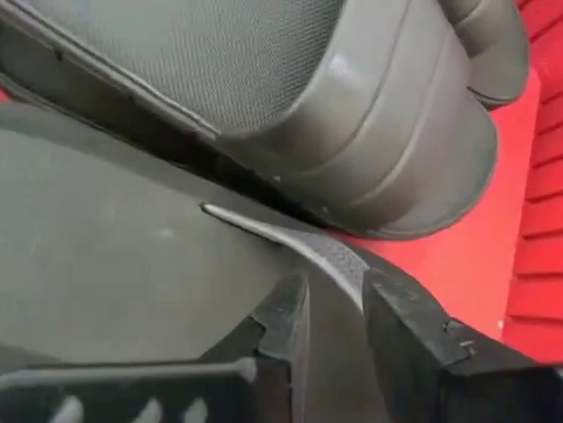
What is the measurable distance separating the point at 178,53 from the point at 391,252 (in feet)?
0.625

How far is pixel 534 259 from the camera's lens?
0.271 metres

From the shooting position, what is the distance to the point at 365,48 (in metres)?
0.129

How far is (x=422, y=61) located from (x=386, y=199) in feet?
0.183

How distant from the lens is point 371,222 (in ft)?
0.567

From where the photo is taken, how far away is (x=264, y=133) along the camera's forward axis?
0.133 metres

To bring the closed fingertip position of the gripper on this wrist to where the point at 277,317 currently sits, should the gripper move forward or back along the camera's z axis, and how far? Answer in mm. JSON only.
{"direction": "back", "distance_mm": 35}

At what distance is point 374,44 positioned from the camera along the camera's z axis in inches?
5.14

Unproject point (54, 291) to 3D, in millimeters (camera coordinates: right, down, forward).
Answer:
(-69, 24, 118)

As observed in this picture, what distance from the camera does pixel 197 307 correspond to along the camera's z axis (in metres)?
0.134

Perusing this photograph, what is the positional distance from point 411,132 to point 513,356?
107mm

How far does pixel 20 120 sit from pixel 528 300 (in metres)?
0.309

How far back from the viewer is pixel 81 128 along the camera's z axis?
0.411ft

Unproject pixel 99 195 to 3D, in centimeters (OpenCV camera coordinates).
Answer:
(-5.9, -0.5, 12.5)

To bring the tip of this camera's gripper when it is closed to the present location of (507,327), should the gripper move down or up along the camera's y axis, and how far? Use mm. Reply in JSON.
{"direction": "down", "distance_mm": 66}

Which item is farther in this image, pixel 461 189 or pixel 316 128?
pixel 461 189

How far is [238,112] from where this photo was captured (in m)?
0.136

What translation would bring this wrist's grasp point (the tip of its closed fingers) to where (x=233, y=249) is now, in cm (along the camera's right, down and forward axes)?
(-3.3, -0.6, 3.3)

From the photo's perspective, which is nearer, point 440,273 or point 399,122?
point 399,122

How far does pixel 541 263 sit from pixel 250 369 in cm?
29.9

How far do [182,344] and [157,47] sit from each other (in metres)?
0.102

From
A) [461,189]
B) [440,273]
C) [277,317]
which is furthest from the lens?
[440,273]

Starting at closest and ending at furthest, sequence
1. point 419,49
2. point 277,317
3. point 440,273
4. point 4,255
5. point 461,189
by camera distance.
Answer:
point 277,317
point 4,255
point 419,49
point 461,189
point 440,273

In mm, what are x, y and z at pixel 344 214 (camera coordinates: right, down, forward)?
(28, 1, 168)

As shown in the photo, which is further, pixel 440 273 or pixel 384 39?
pixel 440 273

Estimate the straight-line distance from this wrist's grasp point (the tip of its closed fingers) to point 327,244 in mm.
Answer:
39

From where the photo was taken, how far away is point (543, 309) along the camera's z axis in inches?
9.80
